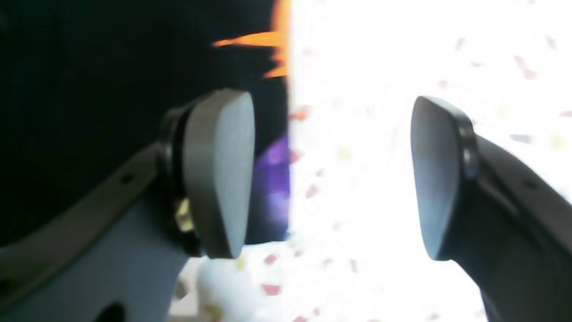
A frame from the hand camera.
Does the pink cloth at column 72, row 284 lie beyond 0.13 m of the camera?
pink cloth not found
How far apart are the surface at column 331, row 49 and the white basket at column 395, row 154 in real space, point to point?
not visible
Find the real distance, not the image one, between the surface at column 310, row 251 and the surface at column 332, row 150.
0.062 m
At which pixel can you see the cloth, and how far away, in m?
column 58, row 45, 0.232 m
